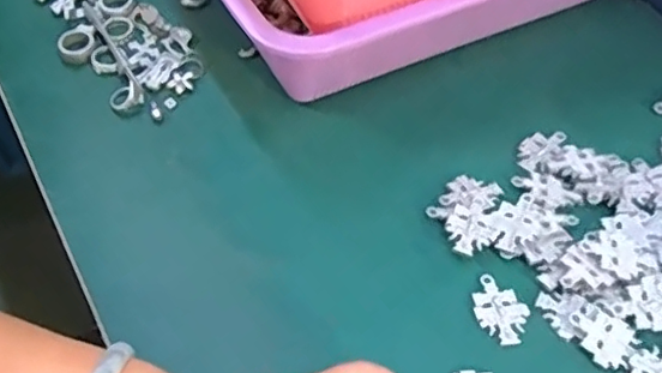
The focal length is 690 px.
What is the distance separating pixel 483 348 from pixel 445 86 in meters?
0.18

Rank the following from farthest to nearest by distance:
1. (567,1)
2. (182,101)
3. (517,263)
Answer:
(567,1)
(182,101)
(517,263)

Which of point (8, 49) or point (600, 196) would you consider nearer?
point (600, 196)

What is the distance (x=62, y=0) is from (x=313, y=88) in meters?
0.21

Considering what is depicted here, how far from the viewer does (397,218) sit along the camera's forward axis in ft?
1.34

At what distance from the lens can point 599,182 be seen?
0.42 m

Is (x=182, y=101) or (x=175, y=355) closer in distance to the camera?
(x=175, y=355)

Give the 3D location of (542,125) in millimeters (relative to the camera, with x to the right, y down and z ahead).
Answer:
(125, -38, 454)

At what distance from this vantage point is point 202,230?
0.39 meters

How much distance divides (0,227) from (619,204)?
0.92 meters

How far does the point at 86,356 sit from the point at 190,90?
211 millimetres

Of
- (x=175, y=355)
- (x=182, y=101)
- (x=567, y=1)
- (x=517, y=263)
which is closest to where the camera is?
(x=175, y=355)

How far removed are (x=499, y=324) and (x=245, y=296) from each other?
0.13 m

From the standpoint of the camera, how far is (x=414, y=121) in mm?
453

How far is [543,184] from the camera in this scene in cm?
42.8

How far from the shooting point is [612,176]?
0.43 meters

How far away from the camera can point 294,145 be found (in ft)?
1.43

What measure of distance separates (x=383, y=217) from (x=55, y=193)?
0.19m

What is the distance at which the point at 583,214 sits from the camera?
417 millimetres

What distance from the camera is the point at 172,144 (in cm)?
42.4

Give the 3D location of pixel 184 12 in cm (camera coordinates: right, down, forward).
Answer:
(-10.8, -12.7, 49.2)

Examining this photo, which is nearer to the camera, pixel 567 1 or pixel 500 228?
pixel 500 228

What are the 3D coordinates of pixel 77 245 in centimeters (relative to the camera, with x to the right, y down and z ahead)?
(-14.5, 3.4, 37.6)
